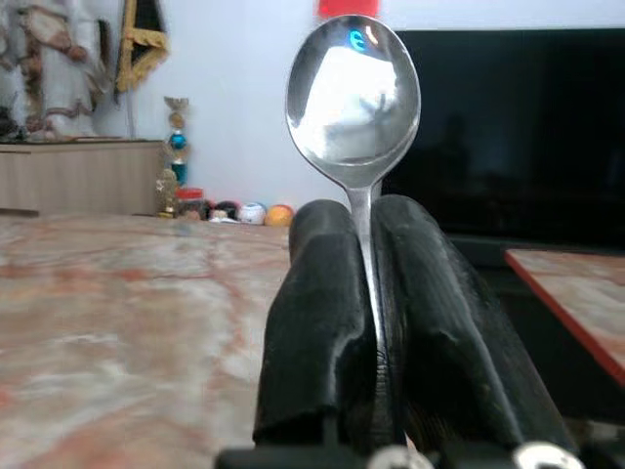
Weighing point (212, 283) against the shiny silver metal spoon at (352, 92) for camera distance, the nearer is the shiny silver metal spoon at (352, 92).
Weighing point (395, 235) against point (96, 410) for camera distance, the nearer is point (395, 235).
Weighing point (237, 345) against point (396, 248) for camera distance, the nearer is point (396, 248).
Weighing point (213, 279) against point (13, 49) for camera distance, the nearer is point (213, 279).
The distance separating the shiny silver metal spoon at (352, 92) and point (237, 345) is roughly 37 cm.
